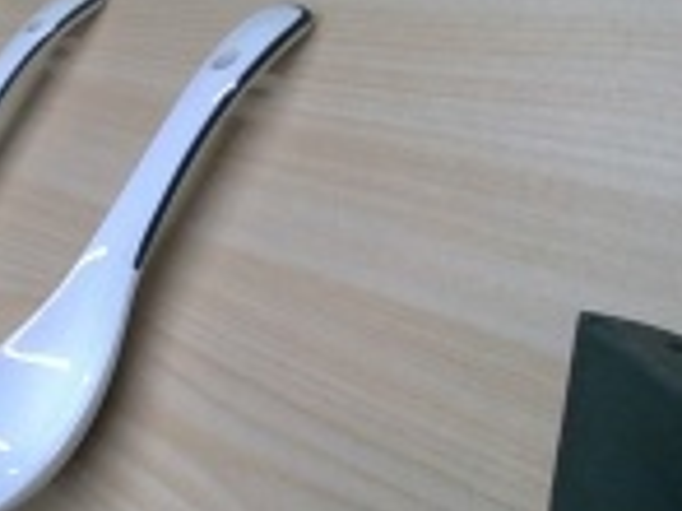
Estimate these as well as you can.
1. Which is closest to the camera between point [192, 285] and point [540, 160]?
Comparing point [192, 285] with point [540, 160], the nearer to the camera is point [540, 160].
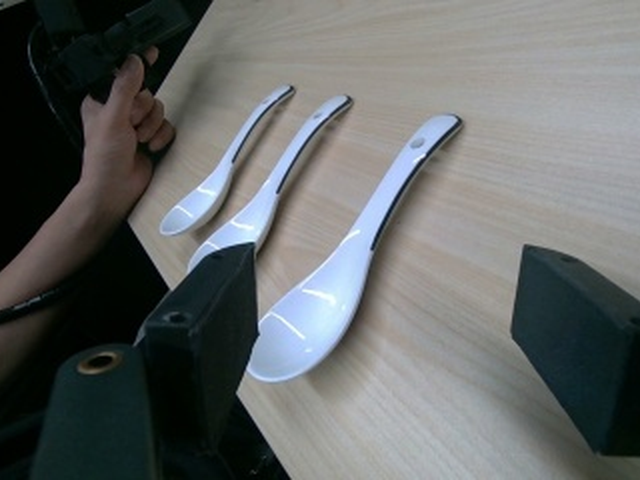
2. Which is closest to the camera between point [481, 321] and point [583, 403]?
Comparing point [481, 321] with point [583, 403], the nearer to the camera is point [583, 403].
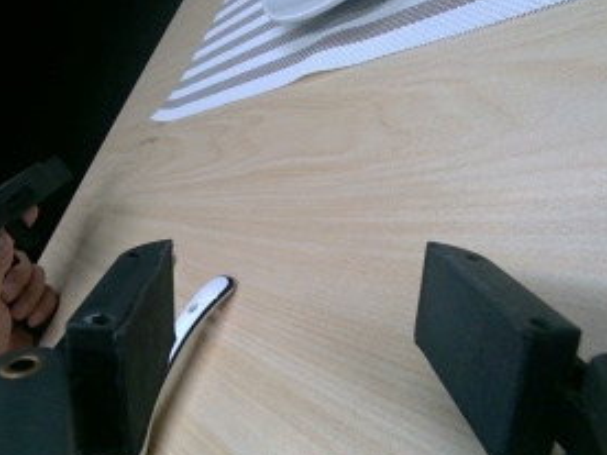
3. Which is closest to the camera between point [511, 350] and point [319, 293]?
Comparing point [511, 350] with point [319, 293], the nearer to the camera is point [511, 350].
